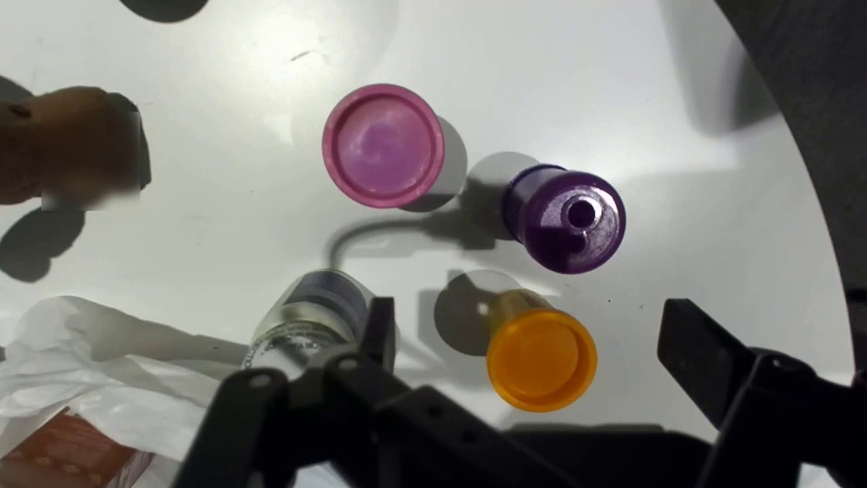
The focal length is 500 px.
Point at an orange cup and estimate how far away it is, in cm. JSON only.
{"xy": [542, 360], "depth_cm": 23.5}
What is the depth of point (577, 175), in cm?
21.1
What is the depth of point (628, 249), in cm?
27.9
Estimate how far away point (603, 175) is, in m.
0.268
